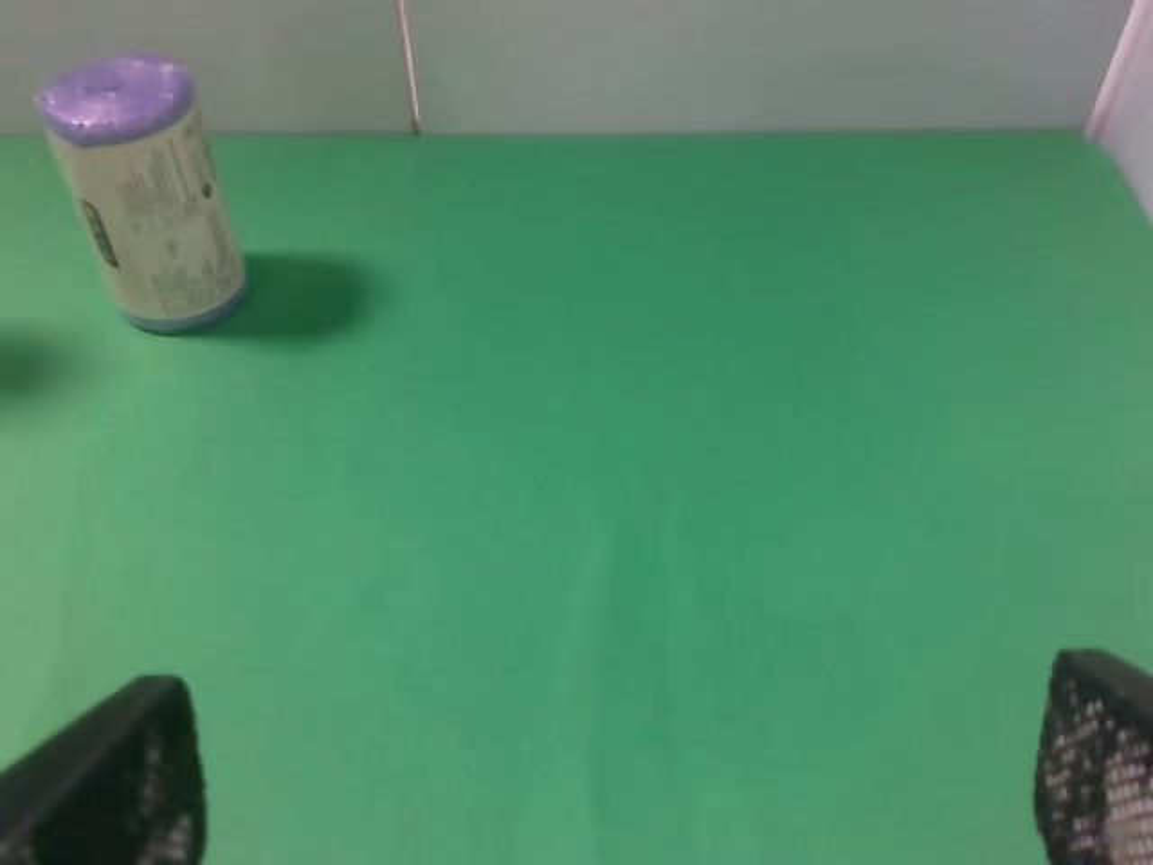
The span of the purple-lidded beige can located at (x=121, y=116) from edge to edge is 58 millimetres.
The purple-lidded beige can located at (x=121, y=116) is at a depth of 435 millimetres.
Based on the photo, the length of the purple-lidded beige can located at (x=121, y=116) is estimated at 118 millimetres.
